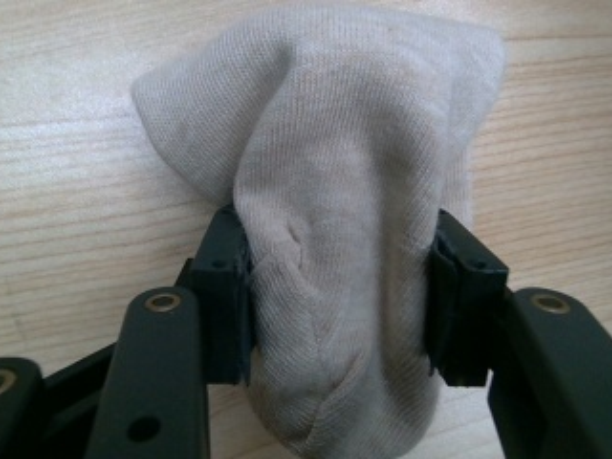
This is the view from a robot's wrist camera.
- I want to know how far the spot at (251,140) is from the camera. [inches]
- 3.2 in
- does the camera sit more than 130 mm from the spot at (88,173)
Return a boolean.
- false
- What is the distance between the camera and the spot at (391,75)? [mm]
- 78 mm
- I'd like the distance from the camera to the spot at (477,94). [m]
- 0.091 m
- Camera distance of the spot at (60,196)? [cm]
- 9.9 cm
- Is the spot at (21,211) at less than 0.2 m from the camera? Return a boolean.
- true
